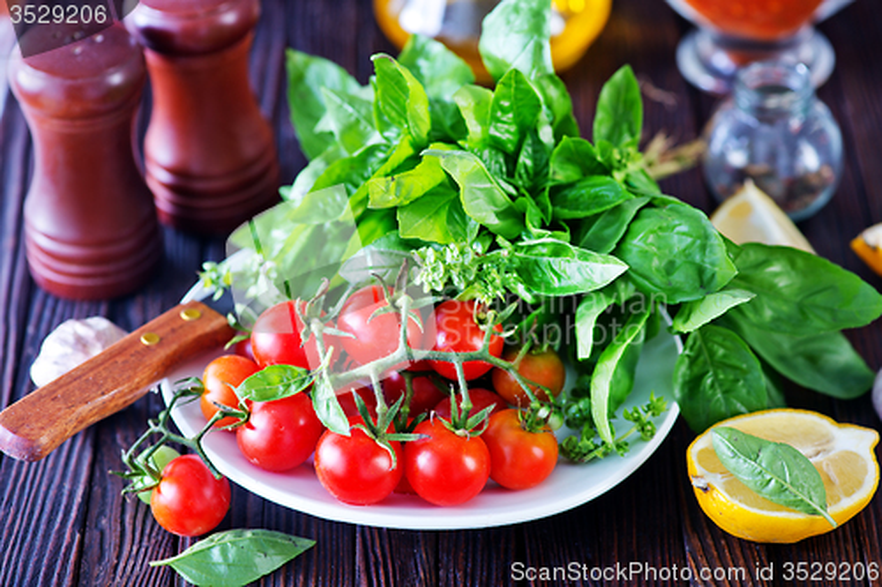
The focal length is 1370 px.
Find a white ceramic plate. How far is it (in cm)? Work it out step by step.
Pixel: (413, 506)
Edge pixels: (230, 478), (664, 439)
Apparent size = sqrt((664 - 230)**2 + (478 - 439)**2) = 436 px
Real size ~ 16.9 cm
Depth = focal length * real size / apparent size = 1370 * 16.9 / 436 = 53.1 cm
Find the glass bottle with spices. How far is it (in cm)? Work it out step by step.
Pixel: (775, 140)
Edge pixels: (745, 69), (808, 215)
Apparent size = sqrt((808 - 745)**2 + (215 - 69)**2) = 159 px
Real size ~ 8.0 cm
Depth = focal length * real size / apparent size = 1370 * 8.0 / 159 = 68.9 cm
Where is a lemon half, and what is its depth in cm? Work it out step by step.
Pixel: (819, 448)
Edge pixels: (695, 492), (875, 459)
Apparent size = sqrt((875 - 695)**2 + (492 - 459)**2) = 183 px
Real size ~ 7.2 cm
Depth = focal length * real size / apparent size = 1370 * 7.2 / 183 = 53.9 cm
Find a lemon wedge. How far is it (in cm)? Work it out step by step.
Pixel: (757, 221)
Edge pixels: (720, 207), (814, 249)
Apparent size = sqrt((814 - 720)**2 + (249 - 207)**2) = 103 px
Real size ~ 4.9 cm
Depth = focal length * real size / apparent size = 1370 * 4.9 / 103 = 65.2 cm
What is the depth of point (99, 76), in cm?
58.2
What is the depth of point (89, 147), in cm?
60.8
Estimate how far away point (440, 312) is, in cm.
55.3
